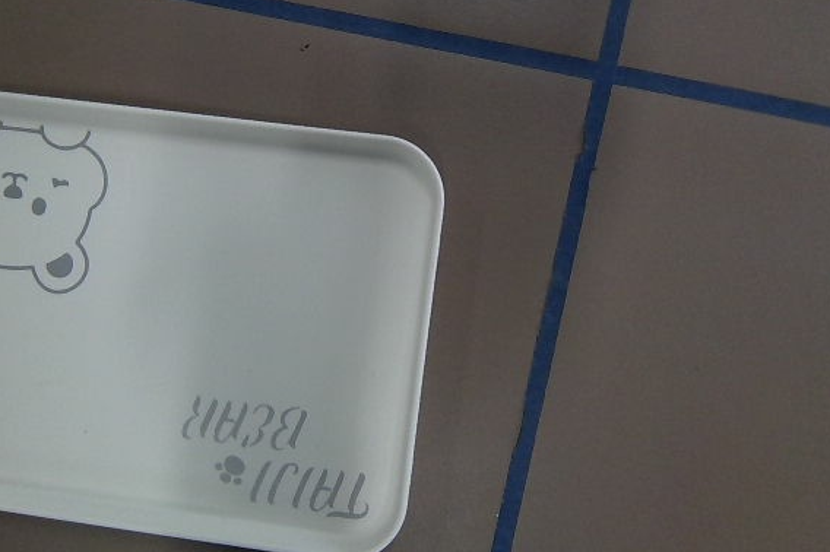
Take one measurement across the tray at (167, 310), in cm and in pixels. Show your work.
Real size ≈ 22.5 cm
Opposite edges: (129, 529), (177, 112)
Size in the image = sqrt((177 - 129)^2 + (529 - 112)^2) = 420 px
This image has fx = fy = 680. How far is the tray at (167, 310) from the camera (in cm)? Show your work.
Depth = focal length * real size / size in the image = 680 * 22.5 / 420 = 36.4 cm
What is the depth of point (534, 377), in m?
0.358
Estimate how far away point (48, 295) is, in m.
0.369
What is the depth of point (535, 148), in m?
0.359
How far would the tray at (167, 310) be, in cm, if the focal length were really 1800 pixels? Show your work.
Depth = focal length * real size / size in the image = 1800 * 22.5 / 420 = 96.4 cm
